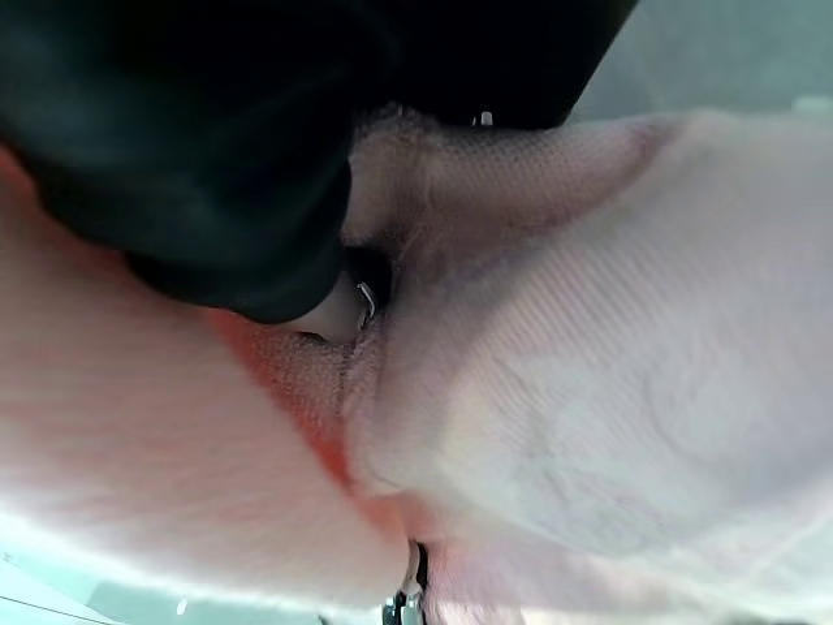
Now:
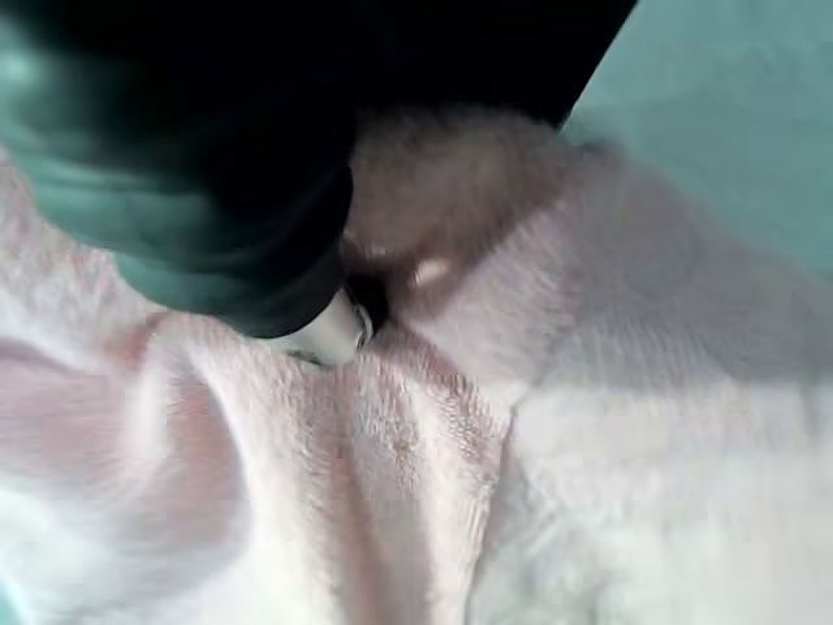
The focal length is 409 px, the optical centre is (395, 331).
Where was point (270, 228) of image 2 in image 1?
on the gripper
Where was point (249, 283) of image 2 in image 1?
on the gripper
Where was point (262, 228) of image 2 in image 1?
on the gripper
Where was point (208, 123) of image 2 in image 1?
on the gripper
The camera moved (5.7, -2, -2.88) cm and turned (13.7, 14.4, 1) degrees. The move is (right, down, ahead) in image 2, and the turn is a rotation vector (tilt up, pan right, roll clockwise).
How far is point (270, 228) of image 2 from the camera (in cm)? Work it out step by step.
In image 1: it moves with the camera, so can't triangulate
Estimated depth ≈ 6.8 cm
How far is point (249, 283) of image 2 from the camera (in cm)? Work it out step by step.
In image 1: it moves with the camera, so can't triangulate
Estimated depth ≈ 7.3 cm
